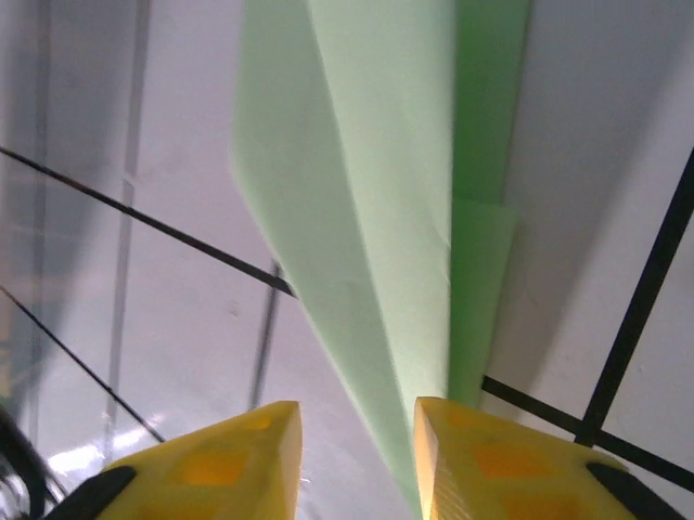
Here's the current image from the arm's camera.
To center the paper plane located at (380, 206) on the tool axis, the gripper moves 0.7 centimeters right and 3.3 centimeters up.
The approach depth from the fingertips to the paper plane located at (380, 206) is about 4.7 centimeters.
